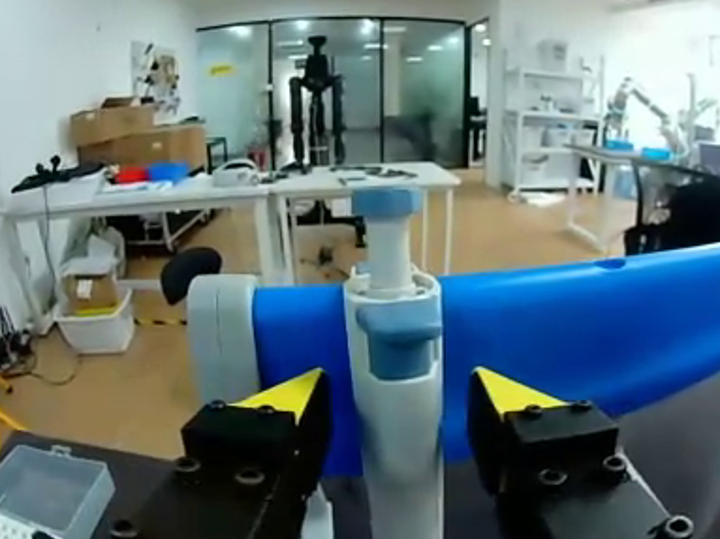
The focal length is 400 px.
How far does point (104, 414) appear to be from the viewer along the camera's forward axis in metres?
1.341

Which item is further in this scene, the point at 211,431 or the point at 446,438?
the point at 446,438

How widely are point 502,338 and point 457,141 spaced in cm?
596.8

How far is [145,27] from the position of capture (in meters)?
3.264

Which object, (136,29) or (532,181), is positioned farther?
(532,181)

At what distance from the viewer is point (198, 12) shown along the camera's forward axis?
4568 millimetres

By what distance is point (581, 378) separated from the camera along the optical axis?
13.0 cm

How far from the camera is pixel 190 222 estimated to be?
323.4cm

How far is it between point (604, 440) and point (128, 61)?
171.25 inches

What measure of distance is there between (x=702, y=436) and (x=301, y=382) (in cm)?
46.9

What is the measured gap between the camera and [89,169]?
1632 mm

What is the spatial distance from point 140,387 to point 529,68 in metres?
4.610

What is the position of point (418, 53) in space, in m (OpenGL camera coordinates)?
(0.791, 3.065, -5.048)

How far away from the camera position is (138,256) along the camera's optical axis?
2.866 m

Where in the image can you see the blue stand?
(606, 337)

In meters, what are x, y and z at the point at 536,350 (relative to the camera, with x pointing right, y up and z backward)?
(0.060, -0.029, -0.126)

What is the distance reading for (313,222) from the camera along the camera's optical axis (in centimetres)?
316.8

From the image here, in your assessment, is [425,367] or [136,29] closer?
[425,367]
